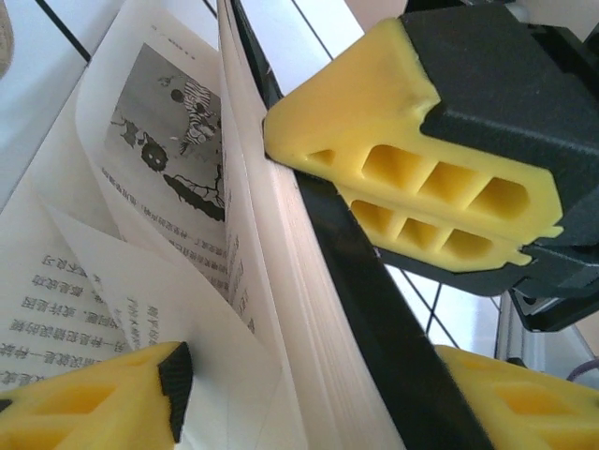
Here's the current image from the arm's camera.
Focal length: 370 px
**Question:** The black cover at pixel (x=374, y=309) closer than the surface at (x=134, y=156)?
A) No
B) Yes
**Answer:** B

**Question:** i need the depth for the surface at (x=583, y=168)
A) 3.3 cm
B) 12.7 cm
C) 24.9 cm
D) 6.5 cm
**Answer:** D

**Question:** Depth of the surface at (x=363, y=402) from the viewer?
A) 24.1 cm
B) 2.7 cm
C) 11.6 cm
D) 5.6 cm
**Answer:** D

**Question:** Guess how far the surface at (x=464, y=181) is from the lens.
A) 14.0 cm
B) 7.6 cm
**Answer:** B

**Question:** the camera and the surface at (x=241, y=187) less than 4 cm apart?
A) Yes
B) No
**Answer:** B

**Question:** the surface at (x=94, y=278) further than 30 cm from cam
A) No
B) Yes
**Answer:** A

